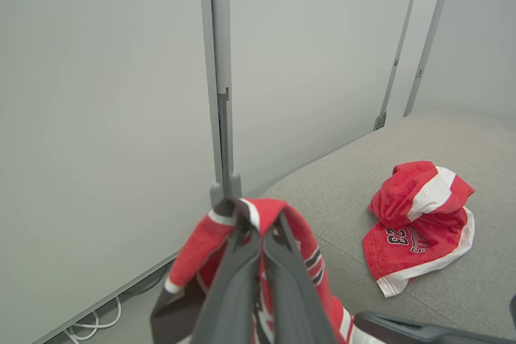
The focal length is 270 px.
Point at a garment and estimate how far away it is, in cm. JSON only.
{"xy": [421, 235], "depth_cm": 42.8}
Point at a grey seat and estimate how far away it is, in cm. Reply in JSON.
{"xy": [515, 167], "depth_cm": 63.1}
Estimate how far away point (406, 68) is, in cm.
132.6
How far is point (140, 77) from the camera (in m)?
0.52
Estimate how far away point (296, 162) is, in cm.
107.6
